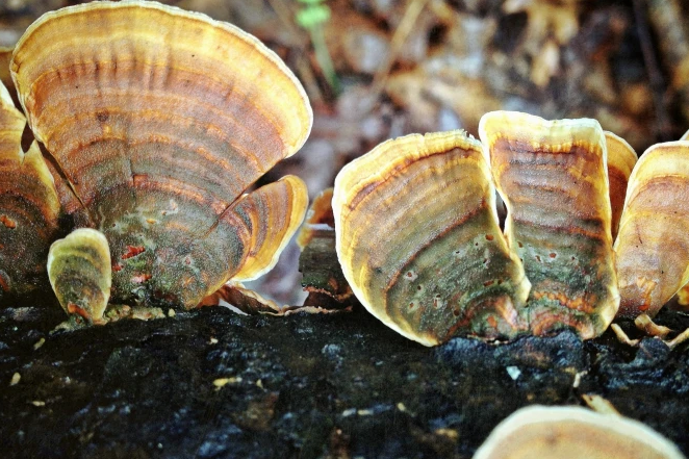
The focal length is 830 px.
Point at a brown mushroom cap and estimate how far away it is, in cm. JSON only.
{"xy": [164, 139], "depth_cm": 13.5}
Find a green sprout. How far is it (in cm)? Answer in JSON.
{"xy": [315, 23], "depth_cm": 29.3}
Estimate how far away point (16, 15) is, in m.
0.285
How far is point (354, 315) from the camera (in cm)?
14.4
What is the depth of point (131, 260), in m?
0.136
